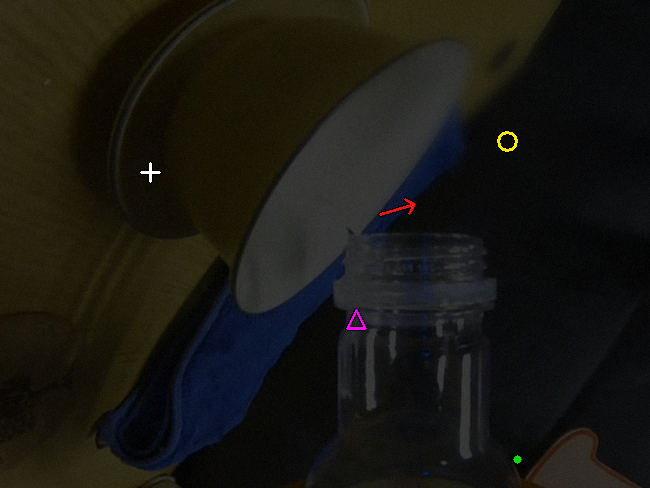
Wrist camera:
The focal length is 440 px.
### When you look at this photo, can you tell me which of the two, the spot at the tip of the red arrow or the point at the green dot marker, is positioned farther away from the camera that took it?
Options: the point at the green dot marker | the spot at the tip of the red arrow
the spot at the tip of the red arrow

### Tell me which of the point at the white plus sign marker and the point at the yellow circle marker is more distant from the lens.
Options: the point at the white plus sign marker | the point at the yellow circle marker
the point at the yellow circle marker

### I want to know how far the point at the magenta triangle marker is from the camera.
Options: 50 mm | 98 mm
98 mm

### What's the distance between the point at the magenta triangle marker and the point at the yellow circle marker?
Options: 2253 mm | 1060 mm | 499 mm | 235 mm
499 mm

